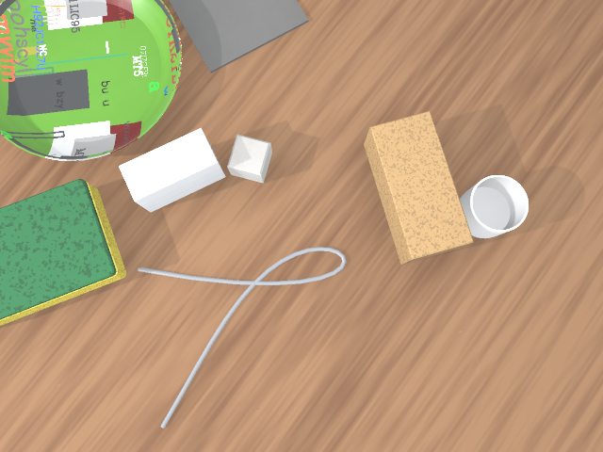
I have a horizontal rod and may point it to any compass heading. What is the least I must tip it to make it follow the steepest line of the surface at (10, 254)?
0°.
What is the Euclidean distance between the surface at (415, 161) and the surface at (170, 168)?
0.17 meters.
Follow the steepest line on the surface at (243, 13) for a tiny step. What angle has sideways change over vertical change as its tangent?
90°.
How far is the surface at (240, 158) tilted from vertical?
90°.
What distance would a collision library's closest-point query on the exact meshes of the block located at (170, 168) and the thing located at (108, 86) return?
0.02 meters.
